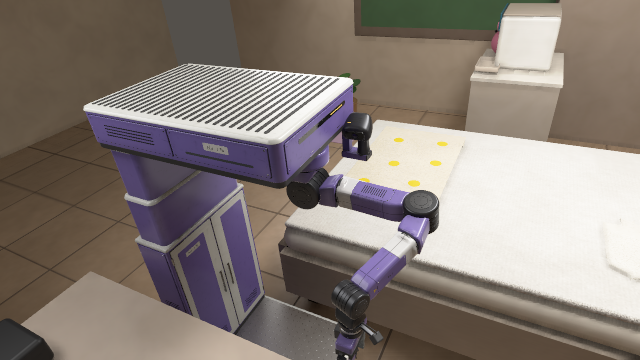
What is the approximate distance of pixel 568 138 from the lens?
394.6cm

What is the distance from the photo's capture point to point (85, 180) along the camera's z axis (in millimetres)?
3961

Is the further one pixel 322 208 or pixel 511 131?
pixel 511 131

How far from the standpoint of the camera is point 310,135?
3.665ft

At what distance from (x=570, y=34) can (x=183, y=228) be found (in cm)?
366.4

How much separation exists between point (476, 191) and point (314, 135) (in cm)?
142.6

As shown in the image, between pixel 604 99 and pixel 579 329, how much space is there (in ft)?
9.556

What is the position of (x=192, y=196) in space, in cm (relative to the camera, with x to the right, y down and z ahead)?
(-51.1, 6.6, 159.7)

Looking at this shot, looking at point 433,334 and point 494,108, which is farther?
point 494,108

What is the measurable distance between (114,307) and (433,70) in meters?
4.062

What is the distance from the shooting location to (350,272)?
2.012m

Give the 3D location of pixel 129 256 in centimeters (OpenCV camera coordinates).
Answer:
(-141.0, 56.6, 294.8)

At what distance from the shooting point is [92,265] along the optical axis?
113.92 inches

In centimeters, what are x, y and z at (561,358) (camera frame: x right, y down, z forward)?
(100.0, 73.9, 165.0)

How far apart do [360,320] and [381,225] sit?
3.498 feet

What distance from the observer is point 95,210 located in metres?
3.496

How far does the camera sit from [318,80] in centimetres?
132.4

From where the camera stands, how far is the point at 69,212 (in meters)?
3.499

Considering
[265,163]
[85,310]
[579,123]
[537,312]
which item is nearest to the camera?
[265,163]

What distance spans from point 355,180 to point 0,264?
10.159ft

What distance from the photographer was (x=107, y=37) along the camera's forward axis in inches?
211.91

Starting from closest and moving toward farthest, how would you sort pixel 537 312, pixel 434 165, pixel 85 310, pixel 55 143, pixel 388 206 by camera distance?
pixel 388 206 < pixel 85 310 < pixel 537 312 < pixel 434 165 < pixel 55 143

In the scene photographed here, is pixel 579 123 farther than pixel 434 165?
Yes
